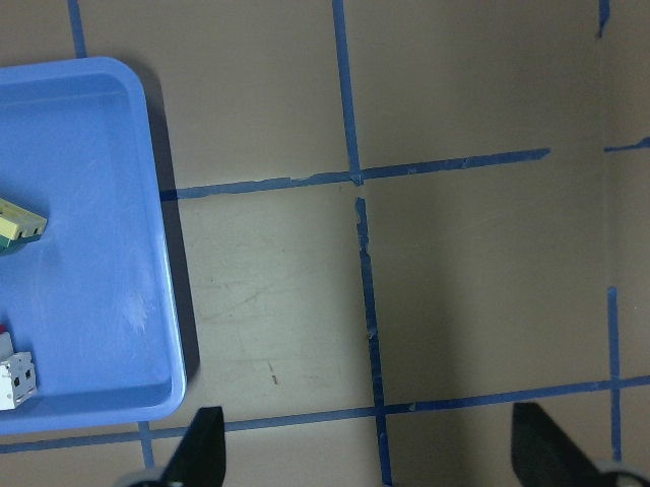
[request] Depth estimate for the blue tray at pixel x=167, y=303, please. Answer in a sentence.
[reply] In camera coordinates, the blue tray at pixel x=167, y=303 has a depth of 42.9 cm.
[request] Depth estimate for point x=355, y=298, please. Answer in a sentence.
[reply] In camera coordinates, point x=355, y=298 has a depth of 46.1 cm.
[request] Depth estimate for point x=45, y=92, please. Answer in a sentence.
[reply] In camera coordinates, point x=45, y=92 has a depth of 42.3 cm.
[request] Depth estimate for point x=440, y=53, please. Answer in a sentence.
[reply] In camera coordinates, point x=440, y=53 has a depth of 43.2 cm.
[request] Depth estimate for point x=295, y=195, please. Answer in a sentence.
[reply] In camera coordinates, point x=295, y=195 has a depth of 44.8 cm.
